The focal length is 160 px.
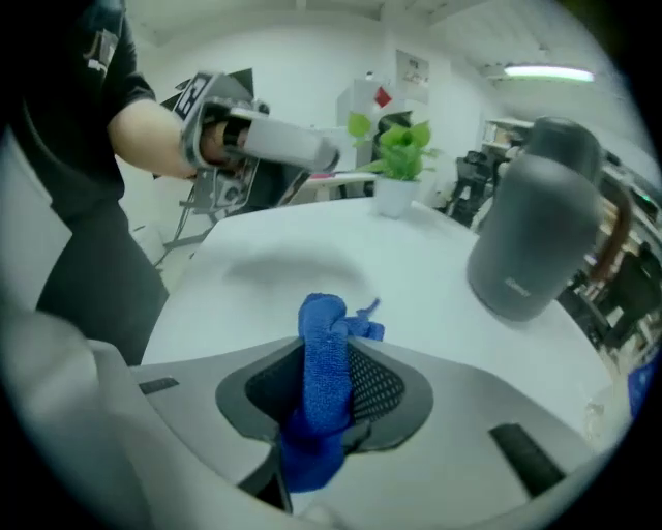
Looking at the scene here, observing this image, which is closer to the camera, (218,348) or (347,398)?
(347,398)

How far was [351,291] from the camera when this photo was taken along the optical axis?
0.576 feet

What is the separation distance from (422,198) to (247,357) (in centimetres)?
266.3

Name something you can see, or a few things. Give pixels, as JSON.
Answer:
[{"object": "dark jug", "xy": [537, 216]}]

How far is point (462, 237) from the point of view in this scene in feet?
0.854

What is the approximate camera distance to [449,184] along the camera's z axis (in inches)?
76.21

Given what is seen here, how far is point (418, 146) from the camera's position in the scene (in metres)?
0.237

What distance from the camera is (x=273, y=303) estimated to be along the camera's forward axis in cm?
16.4

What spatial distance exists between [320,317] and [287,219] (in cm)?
28.6

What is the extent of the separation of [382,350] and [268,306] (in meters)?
0.128

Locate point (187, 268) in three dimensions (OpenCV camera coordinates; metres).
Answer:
(-0.252, 0.015, 0.220)

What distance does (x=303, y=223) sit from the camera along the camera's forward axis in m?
0.325

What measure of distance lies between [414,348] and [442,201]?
9.252 ft

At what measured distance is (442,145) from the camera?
158.9 centimetres

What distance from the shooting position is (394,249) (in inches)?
9.31

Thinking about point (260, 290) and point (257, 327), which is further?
point (260, 290)

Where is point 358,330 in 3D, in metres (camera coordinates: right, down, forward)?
(0.021, 0.051, 0.107)
